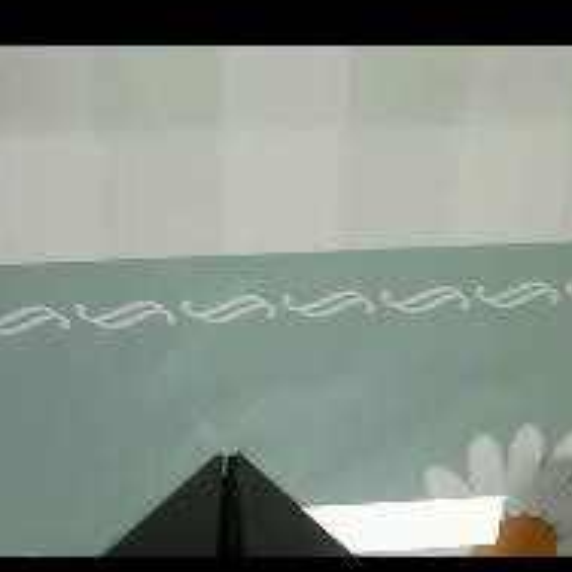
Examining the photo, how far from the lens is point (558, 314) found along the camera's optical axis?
0.937 ft

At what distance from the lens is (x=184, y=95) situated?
0.227m

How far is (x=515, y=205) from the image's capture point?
0.267m

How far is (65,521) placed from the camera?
0.261 meters

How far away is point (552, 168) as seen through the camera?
10.46 inches

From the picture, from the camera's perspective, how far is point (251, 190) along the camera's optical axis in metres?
0.241

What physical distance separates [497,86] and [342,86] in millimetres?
55

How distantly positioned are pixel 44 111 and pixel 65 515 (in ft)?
0.496

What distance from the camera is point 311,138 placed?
241 mm

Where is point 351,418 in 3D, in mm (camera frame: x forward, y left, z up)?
(278, -26, -53)

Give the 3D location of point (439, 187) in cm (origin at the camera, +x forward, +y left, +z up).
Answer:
(25.7, -5.4, 3.5)

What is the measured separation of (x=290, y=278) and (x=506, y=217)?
83 millimetres

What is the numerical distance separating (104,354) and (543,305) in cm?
17.0

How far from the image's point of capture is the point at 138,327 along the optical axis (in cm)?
24.5

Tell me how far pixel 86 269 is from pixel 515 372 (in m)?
0.174

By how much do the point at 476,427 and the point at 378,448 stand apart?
4.2 cm

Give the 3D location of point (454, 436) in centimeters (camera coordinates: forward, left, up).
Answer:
(29.2, -6.9, -6.2)

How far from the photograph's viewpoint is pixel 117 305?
0.788 feet
